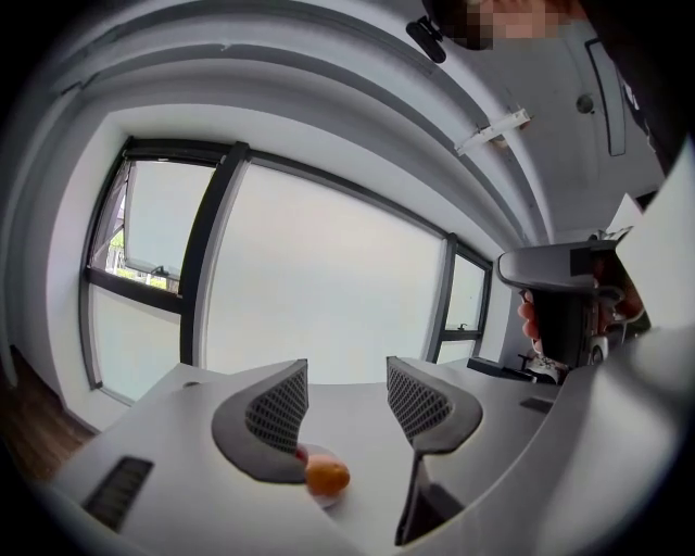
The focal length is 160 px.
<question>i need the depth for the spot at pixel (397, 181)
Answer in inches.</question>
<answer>31.8</answer>
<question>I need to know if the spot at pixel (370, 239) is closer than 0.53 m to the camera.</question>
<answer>No</answer>
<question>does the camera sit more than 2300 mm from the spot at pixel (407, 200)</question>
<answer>No</answer>
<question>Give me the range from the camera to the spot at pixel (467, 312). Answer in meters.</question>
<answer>1.482</answer>
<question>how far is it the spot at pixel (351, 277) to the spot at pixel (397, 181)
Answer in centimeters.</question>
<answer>61.8</answer>
